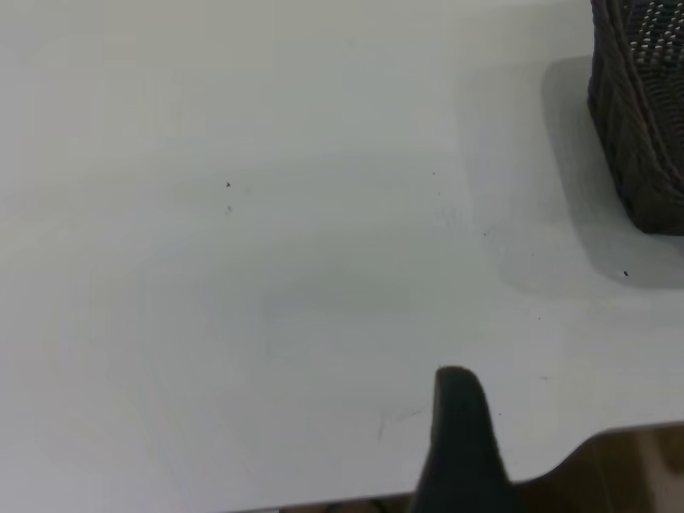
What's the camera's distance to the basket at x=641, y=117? Seen from the camera, the basket at x=641, y=117 lies at a depth of 42 cm.
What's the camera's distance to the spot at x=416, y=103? Seen from the camera, the spot at x=416, y=103 lies at a depth of 51 cm.
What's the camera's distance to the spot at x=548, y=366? Seen from the camera, the spot at x=548, y=366 lies at a depth of 43 cm.
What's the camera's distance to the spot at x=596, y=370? Seen from the camera, the spot at x=596, y=370 lies at a depth of 43 cm.
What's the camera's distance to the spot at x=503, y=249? Seen from the camera, the spot at x=503, y=249 lies at a depth of 46 cm.
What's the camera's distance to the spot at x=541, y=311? Seen from the camera, the spot at x=541, y=311 lies at a depth of 44 cm.
